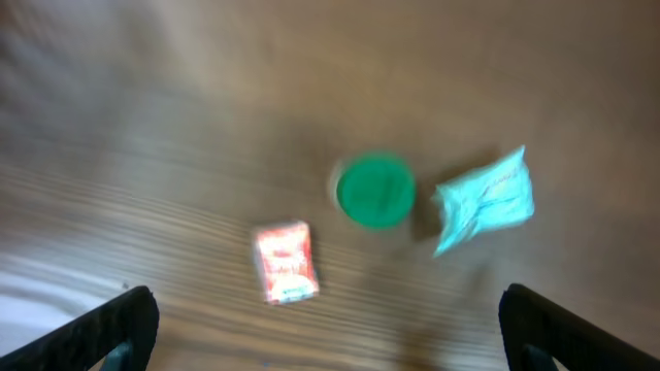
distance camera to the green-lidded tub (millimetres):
274
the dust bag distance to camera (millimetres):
Can't see any dust bag
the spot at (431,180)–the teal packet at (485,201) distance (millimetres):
58
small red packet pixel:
(284,262)
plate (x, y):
Not in this picture
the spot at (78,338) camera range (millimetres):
66
